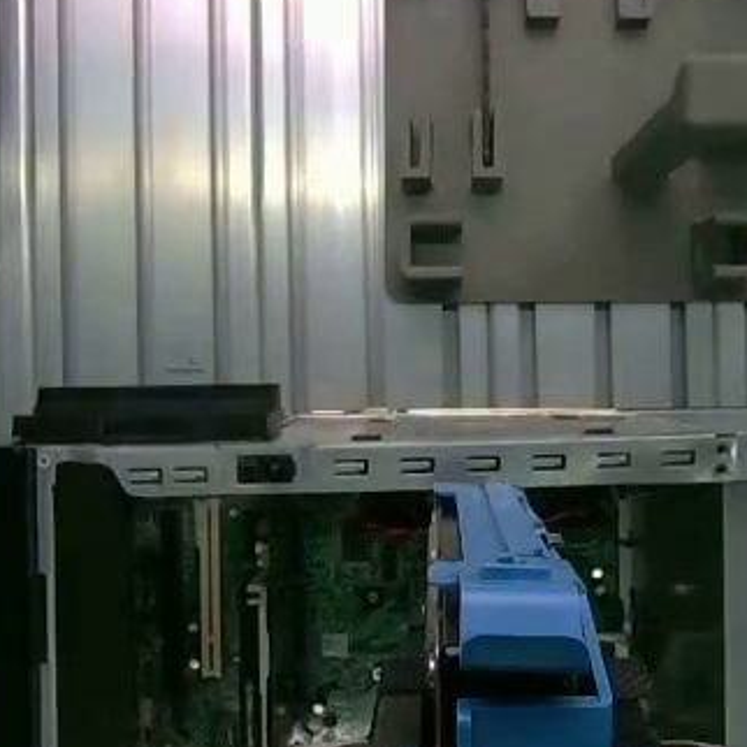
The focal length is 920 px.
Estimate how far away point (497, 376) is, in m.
0.48
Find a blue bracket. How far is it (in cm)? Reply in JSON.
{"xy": [532, 671], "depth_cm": 12.7}
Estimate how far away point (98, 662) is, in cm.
33.6
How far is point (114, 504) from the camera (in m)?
0.32
